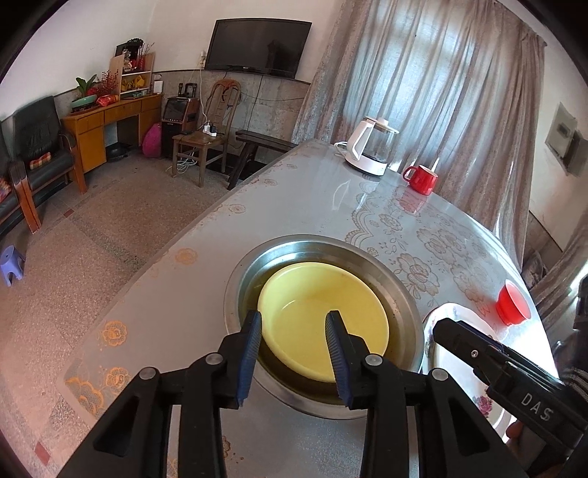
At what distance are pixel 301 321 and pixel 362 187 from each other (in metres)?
0.438

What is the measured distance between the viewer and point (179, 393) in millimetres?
61

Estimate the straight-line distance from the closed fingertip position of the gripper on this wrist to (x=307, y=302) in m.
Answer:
0.095

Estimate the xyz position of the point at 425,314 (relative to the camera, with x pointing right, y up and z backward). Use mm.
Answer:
(186, -80, -269)

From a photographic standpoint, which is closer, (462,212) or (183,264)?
(183,264)

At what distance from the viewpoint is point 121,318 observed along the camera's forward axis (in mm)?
164

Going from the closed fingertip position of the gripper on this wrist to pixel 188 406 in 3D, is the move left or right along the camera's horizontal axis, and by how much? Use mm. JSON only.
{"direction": "left", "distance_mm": 30}

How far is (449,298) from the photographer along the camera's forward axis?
12.23 inches

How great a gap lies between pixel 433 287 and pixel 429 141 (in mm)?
1739

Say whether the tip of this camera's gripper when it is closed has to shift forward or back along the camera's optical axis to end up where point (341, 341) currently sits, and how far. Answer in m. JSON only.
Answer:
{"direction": "back", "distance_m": 0.042}

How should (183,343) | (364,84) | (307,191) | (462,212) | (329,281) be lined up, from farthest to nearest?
1. (364,84)
2. (462,212)
3. (307,191)
4. (329,281)
5. (183,343)

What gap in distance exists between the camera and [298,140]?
181.1cm

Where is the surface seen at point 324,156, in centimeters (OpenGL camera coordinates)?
(9.8, 31.0, -64.5)

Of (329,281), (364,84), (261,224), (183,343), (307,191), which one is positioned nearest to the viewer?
(183,343)

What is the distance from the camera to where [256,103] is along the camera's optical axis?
1.749m

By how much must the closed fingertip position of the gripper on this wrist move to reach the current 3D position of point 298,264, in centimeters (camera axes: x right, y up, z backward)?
(0.6, 2.7, -8.0)

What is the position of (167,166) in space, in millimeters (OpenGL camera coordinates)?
(-1327, 962, -1996)

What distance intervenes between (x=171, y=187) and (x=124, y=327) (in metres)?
1.957

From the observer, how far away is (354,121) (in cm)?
156.4

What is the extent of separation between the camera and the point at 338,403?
0.390ft

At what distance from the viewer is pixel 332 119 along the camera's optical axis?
5.276 ft

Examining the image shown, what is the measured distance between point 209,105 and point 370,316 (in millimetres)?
2390

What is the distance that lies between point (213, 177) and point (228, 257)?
2.047m

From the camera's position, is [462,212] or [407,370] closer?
[407,370]

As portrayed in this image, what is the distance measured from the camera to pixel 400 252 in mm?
364

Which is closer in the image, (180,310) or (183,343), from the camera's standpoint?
(183,343)

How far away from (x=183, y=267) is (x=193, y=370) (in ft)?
0.611
